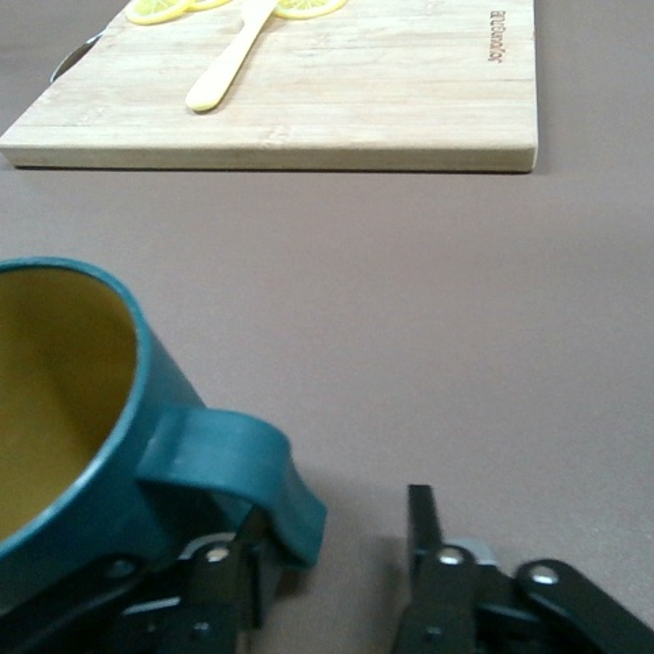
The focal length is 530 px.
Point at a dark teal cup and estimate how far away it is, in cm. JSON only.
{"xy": [135, 473], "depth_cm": 10.8}
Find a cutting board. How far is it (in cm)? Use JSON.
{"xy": [378, 85], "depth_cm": 32.3}
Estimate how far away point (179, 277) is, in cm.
26.5
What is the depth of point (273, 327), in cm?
23.9
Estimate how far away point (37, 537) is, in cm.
9.4
